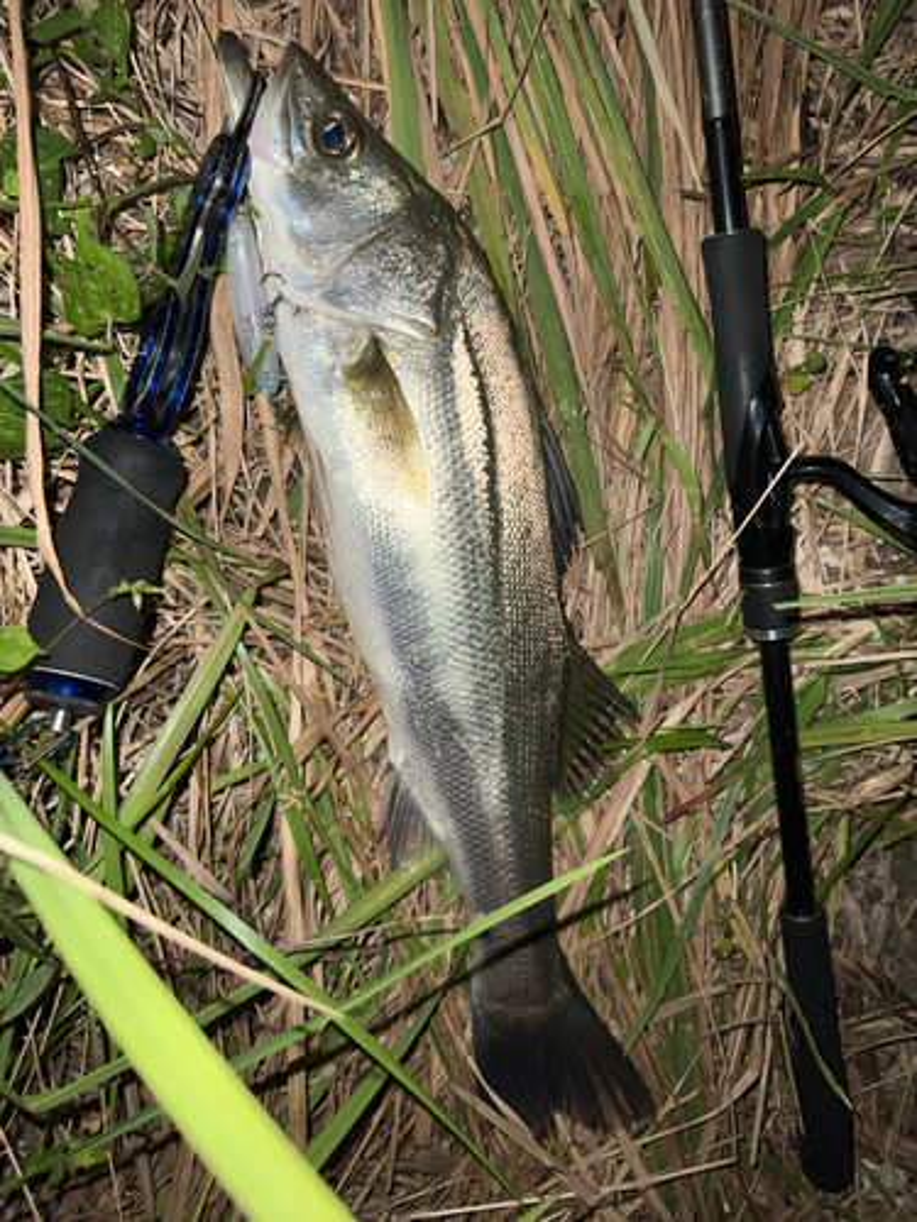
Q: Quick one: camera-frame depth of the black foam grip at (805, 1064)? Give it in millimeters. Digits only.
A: 434
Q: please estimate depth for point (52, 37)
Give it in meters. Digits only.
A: 0.363
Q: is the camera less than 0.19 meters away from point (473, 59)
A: no
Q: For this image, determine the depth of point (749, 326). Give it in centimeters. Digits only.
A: 39.5
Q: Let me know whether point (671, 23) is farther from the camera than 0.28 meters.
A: yes
